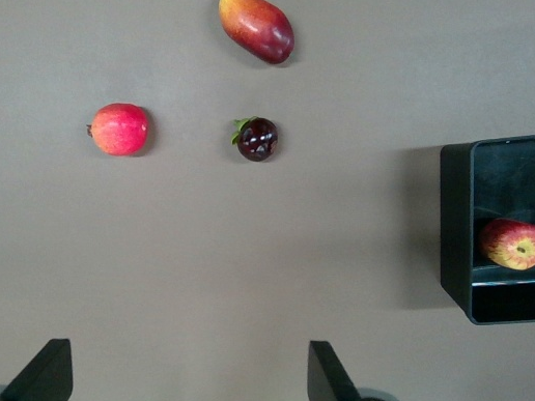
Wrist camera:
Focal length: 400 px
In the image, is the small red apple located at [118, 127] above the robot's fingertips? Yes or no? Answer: yes
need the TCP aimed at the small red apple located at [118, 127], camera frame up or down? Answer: up
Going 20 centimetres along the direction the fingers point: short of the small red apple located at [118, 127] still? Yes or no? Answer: yes
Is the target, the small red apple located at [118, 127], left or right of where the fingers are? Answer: left
